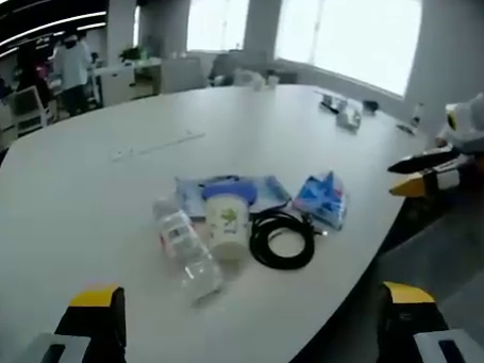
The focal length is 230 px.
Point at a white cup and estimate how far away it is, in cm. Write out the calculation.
Pixel: (226, 210)
Endpoints: (227, 194), (227, 260)
Apparent size = 260 − 194 = 66 px
Physical size ≈ 9.8 cm
Depth = focal length × physical size / apparent size = 230 × 9.8 / 66 = 34.2 cm
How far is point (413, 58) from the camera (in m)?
1.433
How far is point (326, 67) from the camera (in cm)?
219.3
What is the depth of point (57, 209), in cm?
35.5
